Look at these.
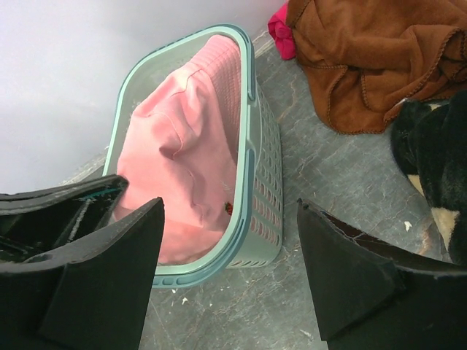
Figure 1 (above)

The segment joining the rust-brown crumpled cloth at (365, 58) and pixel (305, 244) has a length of 325 mm.
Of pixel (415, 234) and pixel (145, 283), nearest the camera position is pixel (145, 283).
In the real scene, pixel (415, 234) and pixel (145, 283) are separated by 310 mm, point to point.
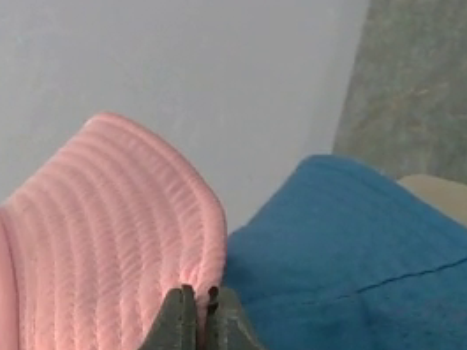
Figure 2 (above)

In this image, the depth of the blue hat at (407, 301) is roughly 200 mm.
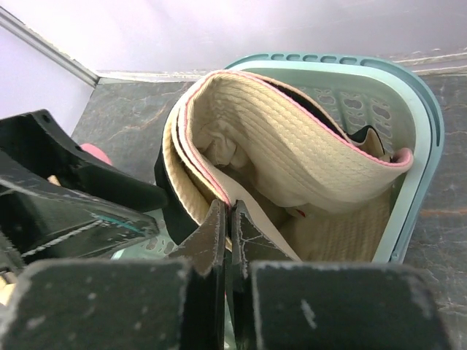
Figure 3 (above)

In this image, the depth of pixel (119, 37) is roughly 546 mm.
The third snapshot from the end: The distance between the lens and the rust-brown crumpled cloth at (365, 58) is 366 mm.
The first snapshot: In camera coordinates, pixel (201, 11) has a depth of 452 mm.
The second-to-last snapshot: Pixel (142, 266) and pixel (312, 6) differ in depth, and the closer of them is pixel (142, 266).
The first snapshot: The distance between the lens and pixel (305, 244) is 136 mm.
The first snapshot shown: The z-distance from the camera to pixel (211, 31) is 336 mm.
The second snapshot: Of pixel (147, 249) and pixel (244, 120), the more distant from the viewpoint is pixel (244, 120).
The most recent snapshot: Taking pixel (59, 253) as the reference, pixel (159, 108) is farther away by 412 mm.
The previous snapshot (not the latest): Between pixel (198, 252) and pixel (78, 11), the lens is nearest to pixel (198, 252).
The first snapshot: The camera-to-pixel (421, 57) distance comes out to 335 mm.
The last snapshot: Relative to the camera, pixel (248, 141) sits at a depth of 171 mm.
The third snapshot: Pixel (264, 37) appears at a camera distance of 387 mm.
